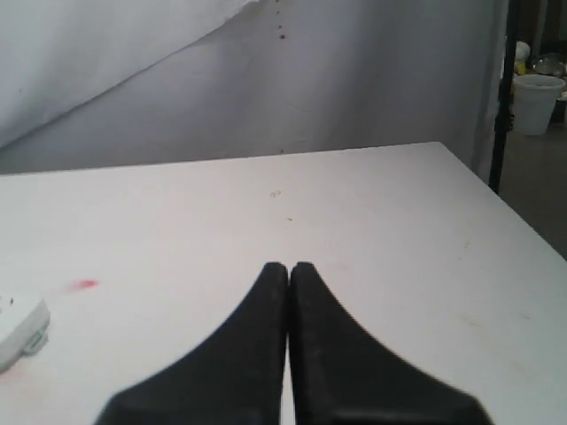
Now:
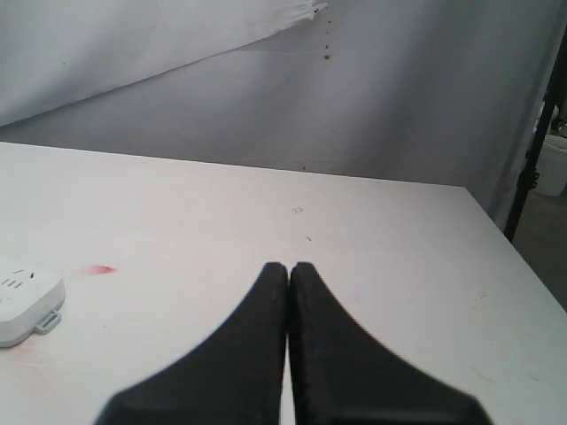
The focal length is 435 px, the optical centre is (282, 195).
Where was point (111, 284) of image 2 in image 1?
[94, 297]
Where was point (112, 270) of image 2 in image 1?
[93, 284]
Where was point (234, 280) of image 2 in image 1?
[218, 271]
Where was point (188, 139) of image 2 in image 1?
[160, 144]
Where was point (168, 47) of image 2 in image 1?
[122, 54]
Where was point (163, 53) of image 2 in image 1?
[118, 61]
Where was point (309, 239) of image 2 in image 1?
[290, 218]
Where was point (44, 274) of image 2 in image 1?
[23, 298]
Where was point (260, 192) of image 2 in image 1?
[236, 182]
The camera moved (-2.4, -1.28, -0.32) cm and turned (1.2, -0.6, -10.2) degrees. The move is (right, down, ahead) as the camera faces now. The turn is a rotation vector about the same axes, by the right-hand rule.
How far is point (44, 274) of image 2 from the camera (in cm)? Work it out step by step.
Same point in image 1: (23, 298)
Lens distortion: small
With the camera's turn undone = (23, 298) rotated by (-1.2, 0.6, 10.2) degrees = (13, 260)
Disparity in x = 13 - 44 = -31 px
Pixels from centre = 13 - 282 = -269 px
Depth = (focal length × move right - pixels from centre × move ahead) / disparity = (435 × (-2.4) - (-269) × (-0.32)) / (-31) = (-1044 - 86.08) / (-31) = -1130.08 / (-31) = 36.5 cm
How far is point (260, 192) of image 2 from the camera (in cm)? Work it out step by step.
Same point in image 1: (236, 182)
Lens distortion: small
With the camera's turn undone = (236, 182) rotated by (-1.2, 0.6, 10.2) degrees = (243, 184)
Disparity in x = 243 - 260 = -17 px
Pixels from centre = 243 - 282 = -39 px
Depth = (focal length × move right - pixels from centre × move ahead) / disparity = (435 × (-2.4) - (-39) × (-0.32)) / (-17) = (-1044 - 12.48) / (-17) = -1056.48 / (-17) = 62.1 cm
